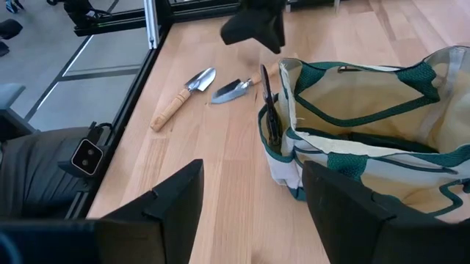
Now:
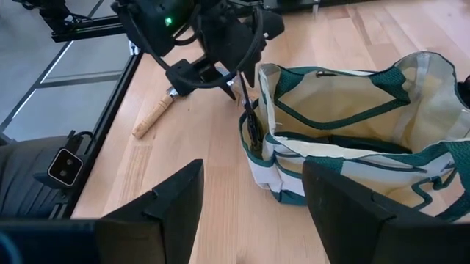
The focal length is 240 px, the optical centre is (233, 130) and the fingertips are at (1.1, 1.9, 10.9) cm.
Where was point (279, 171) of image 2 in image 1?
[298, 167]
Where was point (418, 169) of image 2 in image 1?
[448, 169]
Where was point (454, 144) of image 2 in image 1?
out of view
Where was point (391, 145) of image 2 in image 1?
[415, 144]
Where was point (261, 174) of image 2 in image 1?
[278, 169]
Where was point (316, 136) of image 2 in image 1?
[336, 133]
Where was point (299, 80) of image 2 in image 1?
[320, 75]
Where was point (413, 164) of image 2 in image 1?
[443, 165]
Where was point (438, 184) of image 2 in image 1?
[468, 186]
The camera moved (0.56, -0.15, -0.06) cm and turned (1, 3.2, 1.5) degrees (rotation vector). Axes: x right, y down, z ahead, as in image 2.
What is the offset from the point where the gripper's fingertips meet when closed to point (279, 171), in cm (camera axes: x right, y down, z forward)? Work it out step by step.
Same point in image 1: (298, 167)
Lens distortion: small
Corrected for the turn = (298, 167) rotated by (-1, -3.2, -1.5) degrees = (285, 169)
Shift in x = 285 - 279 = 6 px, too small to triangulate
Depth by eye ≈ 22.3 cm
Right of the camera = (x - centre x) · depth / focal length = (279 - 233) · 22.3 / 240 = 4.3 cm
Down from the camera = (y - centre y) · depth / focal length = (171 - 130) · 22.3 / 240 = 3.8 cm
From the fingertips = (right, down, depth) - fingertips = (4.3, 3.8, 22.3) - (1.1, 1.9, 10.9) = (3.2, 1.9, 11.4) cm
Between the fingers? no
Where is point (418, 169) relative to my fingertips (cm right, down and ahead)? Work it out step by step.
Same point in image 1: (448, 169)
Lens distortion: small
Corrected for the turn = (448, 169) rotated by (-1, -3.2, -1.5) degrees = (426, 166)
Shift in x = 426 - 418 = 8 px, too small to triangulate
Depth by eye ≈ 16.4 cm
Right of the camera ≈ 12.8 cm
Down from the camera ≈ 2.7 cm
From the fingertips = (right, down, depth) - fingertips = (12.8, 2.7, 16.4) - (1.1, 1.9, 10.9) = (11.7, 0.8, 5.5) cm
Between the fingers? no
